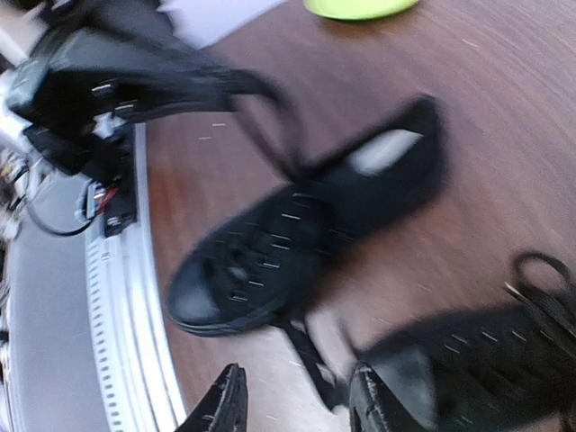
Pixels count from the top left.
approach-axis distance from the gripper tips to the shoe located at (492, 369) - 0.017 m
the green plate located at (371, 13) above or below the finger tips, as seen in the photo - above
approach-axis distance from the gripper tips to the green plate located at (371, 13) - 0.308 m
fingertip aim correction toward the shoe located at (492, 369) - 0.103 m to the right; 0.036 m down
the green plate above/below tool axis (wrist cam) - 0.185 m up
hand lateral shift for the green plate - 0.091 m to the right
